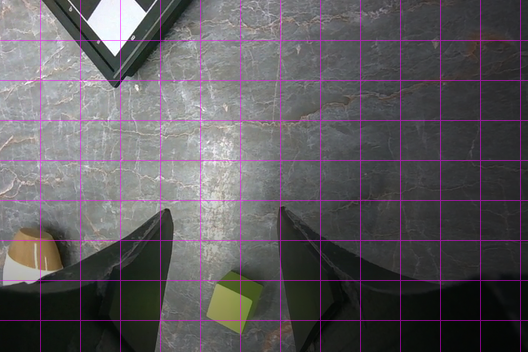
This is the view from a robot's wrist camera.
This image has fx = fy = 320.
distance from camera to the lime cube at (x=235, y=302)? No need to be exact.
approx. 20 centimeters
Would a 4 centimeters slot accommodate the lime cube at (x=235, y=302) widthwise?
yes
